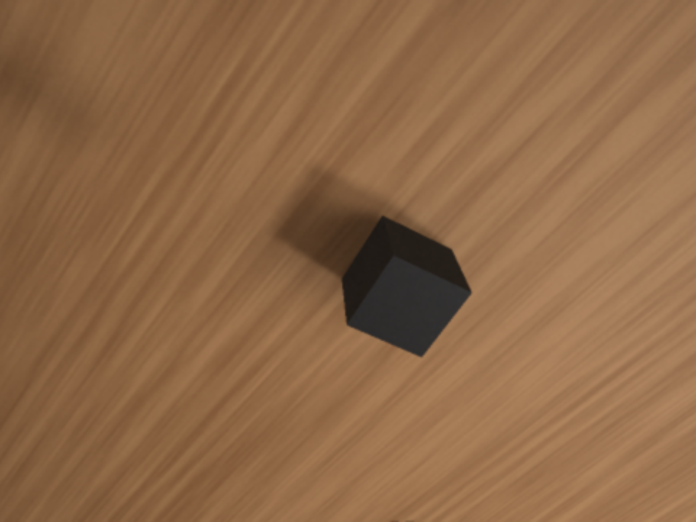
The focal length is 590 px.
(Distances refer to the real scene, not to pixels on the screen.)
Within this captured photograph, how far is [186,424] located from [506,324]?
13.6 centimetres

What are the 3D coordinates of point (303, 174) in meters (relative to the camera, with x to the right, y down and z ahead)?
(-0.015, -0.028, 0.192)

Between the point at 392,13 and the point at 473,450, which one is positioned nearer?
the point at 392,13

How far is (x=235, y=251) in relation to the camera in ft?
0.67

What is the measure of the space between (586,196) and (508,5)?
69 millimetres

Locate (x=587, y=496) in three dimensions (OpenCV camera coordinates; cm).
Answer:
(11.0, 10.8, 27.8)

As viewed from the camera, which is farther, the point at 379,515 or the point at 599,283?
the point at 379,515

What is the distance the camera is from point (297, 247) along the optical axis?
0.20 meters

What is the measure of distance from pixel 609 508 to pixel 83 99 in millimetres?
282

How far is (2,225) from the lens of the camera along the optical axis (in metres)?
0.19

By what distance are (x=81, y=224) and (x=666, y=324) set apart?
21.7 centimetres

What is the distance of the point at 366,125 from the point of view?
185 mm

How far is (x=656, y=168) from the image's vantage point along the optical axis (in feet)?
0.65

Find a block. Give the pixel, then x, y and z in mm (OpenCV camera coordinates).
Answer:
(403, 287), at (17, 8, 182)

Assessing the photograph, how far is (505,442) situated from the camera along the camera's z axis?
25.8 centimetres

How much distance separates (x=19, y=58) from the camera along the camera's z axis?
0.550 feet

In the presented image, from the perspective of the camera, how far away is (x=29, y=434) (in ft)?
0.79
